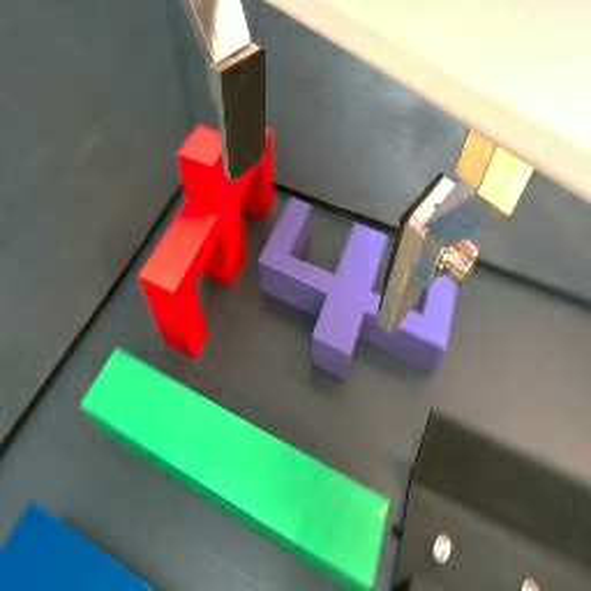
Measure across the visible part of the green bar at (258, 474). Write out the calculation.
Real size ≈ 19.7 cm
Endpoints: (102, 373), (380, 552)
Apparent size = √((380 - 102)² + (552 - 373)²) = 331 px
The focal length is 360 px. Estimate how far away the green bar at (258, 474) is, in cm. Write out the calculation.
Distance from the camera = focal length · real size / apparent size = 360 · 19.7 / 331 = 21.4 cm
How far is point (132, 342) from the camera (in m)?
0.303
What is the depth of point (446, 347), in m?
0.299
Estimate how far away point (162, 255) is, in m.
0.258
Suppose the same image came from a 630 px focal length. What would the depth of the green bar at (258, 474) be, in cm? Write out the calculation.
Distance from the camera = focal length · real size / apparent size = 630 · 19.7 / 331 = 37.5 cm
